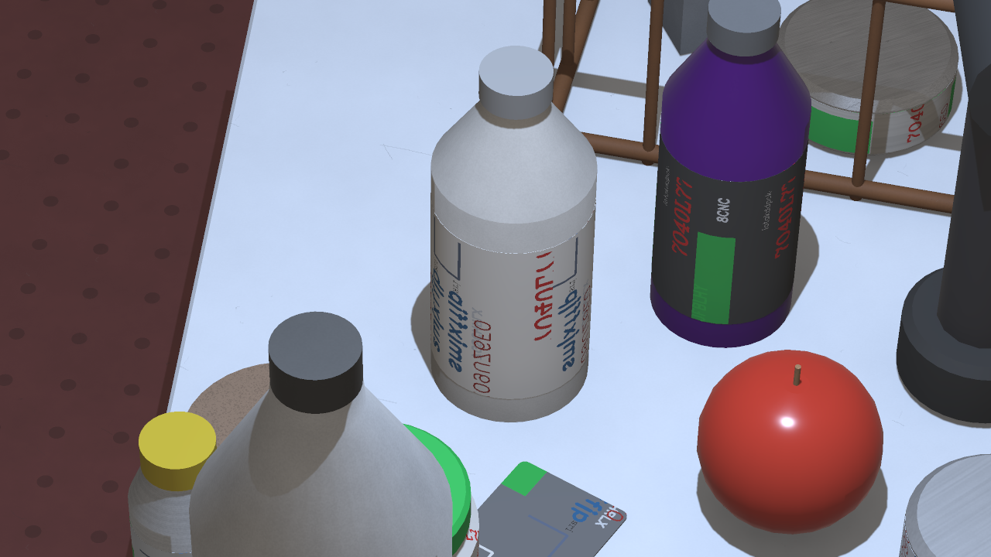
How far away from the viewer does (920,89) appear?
5.345 feet

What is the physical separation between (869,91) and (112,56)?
132.4cm

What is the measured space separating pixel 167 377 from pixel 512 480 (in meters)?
1.095

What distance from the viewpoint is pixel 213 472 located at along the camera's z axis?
1179 millimetres

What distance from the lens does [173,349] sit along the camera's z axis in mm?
2593

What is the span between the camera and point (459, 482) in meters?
1.354

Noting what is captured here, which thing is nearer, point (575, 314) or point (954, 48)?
point (575, 314)

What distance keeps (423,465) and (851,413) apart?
0.318 m

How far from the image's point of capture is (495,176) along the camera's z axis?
56.70 inches

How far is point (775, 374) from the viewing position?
1456 mm

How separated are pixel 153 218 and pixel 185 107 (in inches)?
4.87

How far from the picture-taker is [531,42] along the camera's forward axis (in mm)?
1700

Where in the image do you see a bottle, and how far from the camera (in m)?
[512,247], 1.453 m

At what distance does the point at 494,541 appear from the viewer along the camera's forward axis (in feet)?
4.863

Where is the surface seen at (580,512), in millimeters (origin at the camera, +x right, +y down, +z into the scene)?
(36, 98, 1494)

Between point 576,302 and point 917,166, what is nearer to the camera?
point 576,302

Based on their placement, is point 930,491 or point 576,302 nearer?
point 930,491

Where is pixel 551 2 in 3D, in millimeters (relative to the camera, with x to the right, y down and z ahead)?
(25, -123, 1585)
